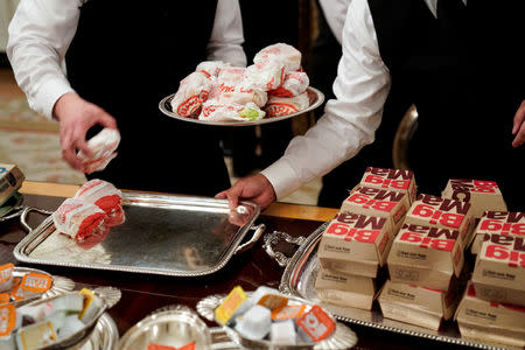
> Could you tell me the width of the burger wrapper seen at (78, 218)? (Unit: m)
0.10
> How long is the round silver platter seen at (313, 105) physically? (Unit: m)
0.34
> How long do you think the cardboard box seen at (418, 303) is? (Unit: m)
0.13
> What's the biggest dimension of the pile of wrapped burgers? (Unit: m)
0.28
